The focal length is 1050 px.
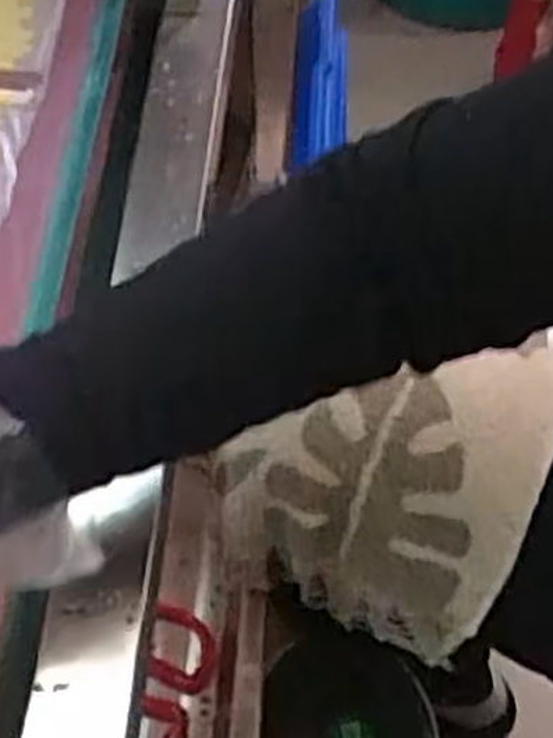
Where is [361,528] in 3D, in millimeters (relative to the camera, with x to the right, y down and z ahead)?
(40, 75, 501)

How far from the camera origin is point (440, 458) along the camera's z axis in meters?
0.494

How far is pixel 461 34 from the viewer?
50.56 inches

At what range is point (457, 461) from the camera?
49.4 cm

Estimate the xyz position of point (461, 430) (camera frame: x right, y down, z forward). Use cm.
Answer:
(8.7, 2.9, 49.6)

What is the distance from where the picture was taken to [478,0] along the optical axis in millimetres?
1252

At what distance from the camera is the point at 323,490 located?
0.501m

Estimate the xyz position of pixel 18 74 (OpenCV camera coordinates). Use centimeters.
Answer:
(-13.7, -15.6, 55.7)

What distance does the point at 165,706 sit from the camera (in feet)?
2.097

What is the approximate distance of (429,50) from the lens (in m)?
1.290

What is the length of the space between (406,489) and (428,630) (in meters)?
0.075

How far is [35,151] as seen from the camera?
1.745 ft

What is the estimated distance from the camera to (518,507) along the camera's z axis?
496 millimetres

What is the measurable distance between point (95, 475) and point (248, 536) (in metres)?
0.170
